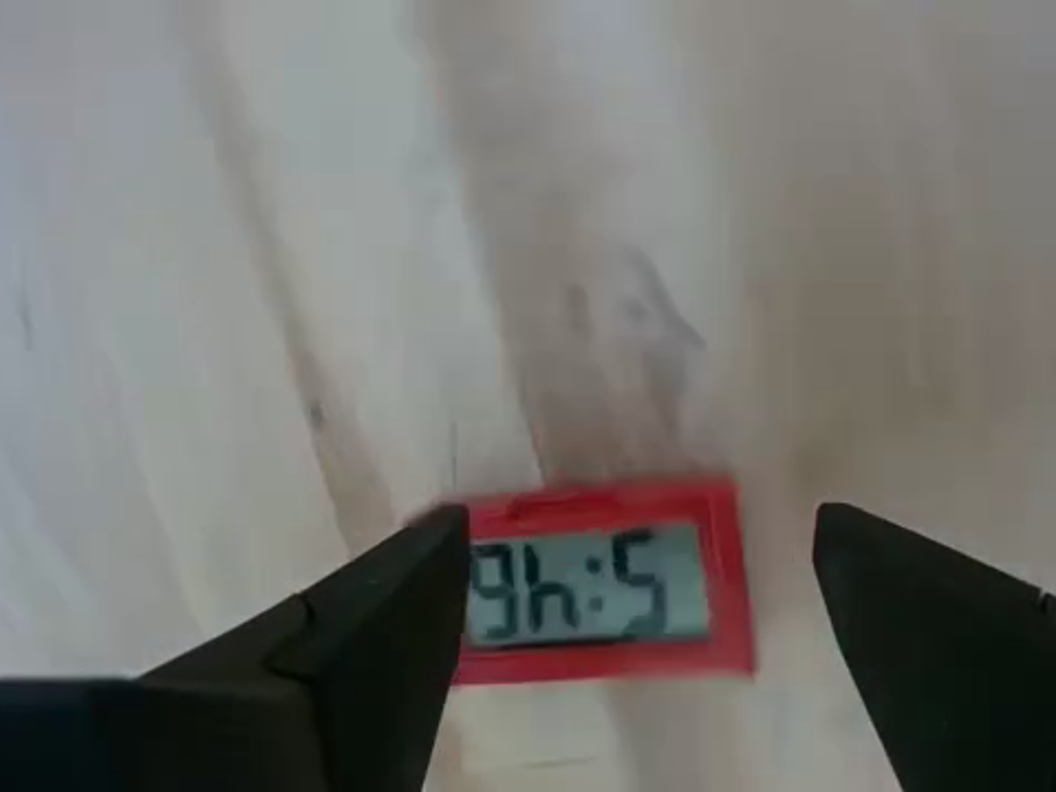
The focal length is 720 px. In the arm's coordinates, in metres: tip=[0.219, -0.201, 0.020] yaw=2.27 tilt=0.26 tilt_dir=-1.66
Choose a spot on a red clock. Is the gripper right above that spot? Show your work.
Red clock: at (600, 583)
Where the gripper would land: (651, 481)
Offset right in the picture ~ -0.009 m
Offset up in the picture ~ -0.021 m
Picture right, in the arm's axes = (cos(yaw), sin(yaw)) = (cos(2.27), sin(2.27)) = (-0.644, 0.765)
Picture up, in the arm's axes = (-sin(yaw), cos(yaw)) = (-0.765, -0.644)
Move = offset right * picture right + offset up * picture up = -0.009 * (-0.644, 0.765) + (-0.021) * (-0.765, -0.644) = (0.022, 0.007) m
Target = tip + move = (0.219, -0.201) + (0.022, 0.007) = (0.241, -0.194) m
Distance to move = sqrt(0.022**2 + 0.007**2) = 0.023 m
Lined up (within 0.02 m)? 0.023 >= 0.02, so no
